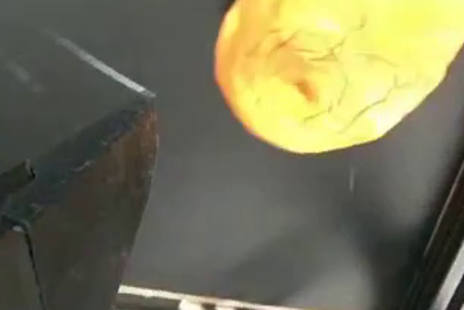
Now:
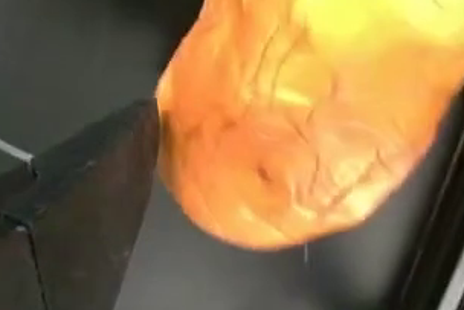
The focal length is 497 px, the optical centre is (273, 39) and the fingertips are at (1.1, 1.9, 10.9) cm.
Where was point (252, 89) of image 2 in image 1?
[300, 21]
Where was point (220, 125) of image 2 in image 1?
[273, 47]
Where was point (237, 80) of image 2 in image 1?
[289, 12]
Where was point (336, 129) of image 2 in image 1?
[363, 57]
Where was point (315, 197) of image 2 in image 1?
[342, 112]
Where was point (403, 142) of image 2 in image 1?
[417, 74]
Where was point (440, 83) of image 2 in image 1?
[453, 27]
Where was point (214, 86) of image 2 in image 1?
[272, 16]
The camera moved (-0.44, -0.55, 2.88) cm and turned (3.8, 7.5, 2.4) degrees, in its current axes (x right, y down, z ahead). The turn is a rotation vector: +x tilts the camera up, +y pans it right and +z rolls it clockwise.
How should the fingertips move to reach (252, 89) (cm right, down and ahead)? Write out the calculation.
Same point in image 1: (300, 21)
Lens distortion: small
With the camera's turn undone = (300, 21) rotated by (-3.8, -7.5, -2.4) degrees = (235, 54)
Disparity in y = 54 - 89 = -35 px
Pixels from centre = 54 - 39 = 15 px
Depth = (focal length * move down - pixels from centre * move ahead) / disparity = (497 * (-0.55) - 15 * 2.88) / (-35) = (-273.35 - 43.2) / (-35) = -316.55 / (-35) = 9.0 cm
Right of the camera = (x - centre x) * depth / focal length = (252 - 273) * 9.0 / 497 = -0.4 cm
Down from the camera = (y - centre y) * depth / focal length = (89 - 39) * 9.0 / 497 = 0.9 cm
Offset = (right, down, depth) - fingertips = (-0.4, 0.9, 9.0) - (1.1, 1.9, 10.9) = (-1.5, -1.0, -1.9) cm
Between the fingers? maybe
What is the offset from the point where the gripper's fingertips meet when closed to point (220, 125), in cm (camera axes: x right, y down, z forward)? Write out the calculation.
Same point in image 1: (273, 47)
Lens distortion: small
With the camera's turn undone = (273, 47) rotated by (-3.8, -7.5, -2.4) degrees = (208, 82)
Disparity in y = 82 - 125 = -43 px
Pixels from centre = 82 - 39 = 43 px
Depth = (focal length * move down - pixels from centre * move ahead) / disparity = (497 * (-0.55) - 43 * 2.88) / (-43) = (-273.35 - 123.84) / (-43) = -397.19 / (-43) = 9.2 cm
Right of the camera = (x - centre x) * depth / focal length = (220 - 273) * 9.2 / 497 = -1.0 cm
Down from the camera = (y - centre y) * depth / focal length = (125 - 39) * 9.2 / 497 = 1.6 cm
Offset = (right, down, depth) - fingertips = (-1.0, 1.6, 9.2) - (1.1, 1.9, 10.9) = (-2.1, -0.3, -1.7) cm
Between the fingers? maybe
